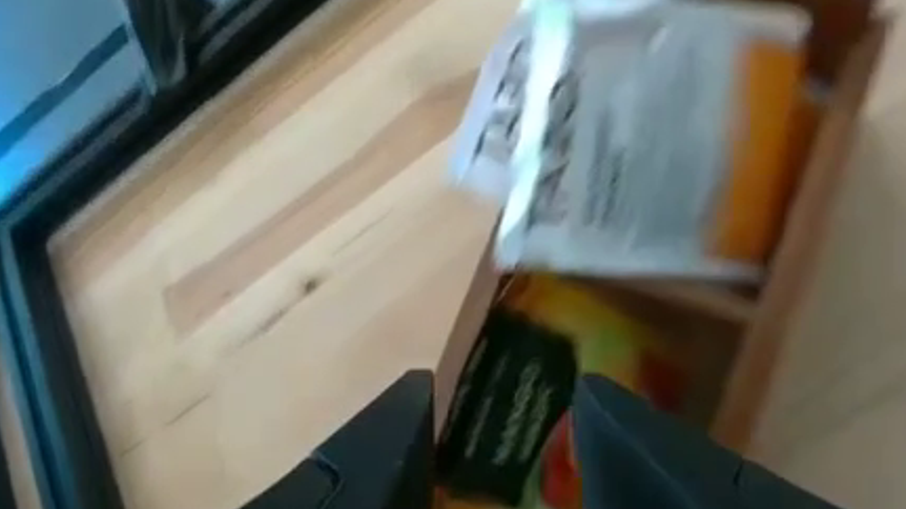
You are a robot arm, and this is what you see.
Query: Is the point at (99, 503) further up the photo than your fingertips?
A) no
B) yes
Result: A
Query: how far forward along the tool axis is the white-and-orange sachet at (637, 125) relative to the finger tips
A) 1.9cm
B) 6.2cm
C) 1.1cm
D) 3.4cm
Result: B
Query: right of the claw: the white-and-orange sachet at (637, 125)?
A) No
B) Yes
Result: B
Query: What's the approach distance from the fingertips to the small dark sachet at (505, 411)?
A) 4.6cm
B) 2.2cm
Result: A
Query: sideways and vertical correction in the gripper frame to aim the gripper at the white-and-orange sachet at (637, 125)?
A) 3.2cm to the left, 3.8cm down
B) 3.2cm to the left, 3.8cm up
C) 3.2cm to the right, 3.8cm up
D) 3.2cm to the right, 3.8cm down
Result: C
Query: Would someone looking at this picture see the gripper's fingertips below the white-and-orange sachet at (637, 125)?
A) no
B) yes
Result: B
